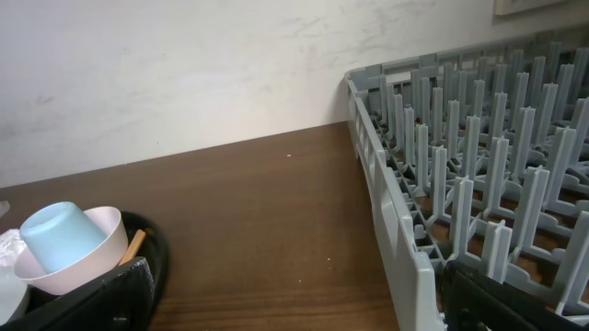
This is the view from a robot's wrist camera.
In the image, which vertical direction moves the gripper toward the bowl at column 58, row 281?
down
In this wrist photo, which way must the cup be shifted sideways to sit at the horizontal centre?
right
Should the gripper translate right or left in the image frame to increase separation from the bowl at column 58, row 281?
right
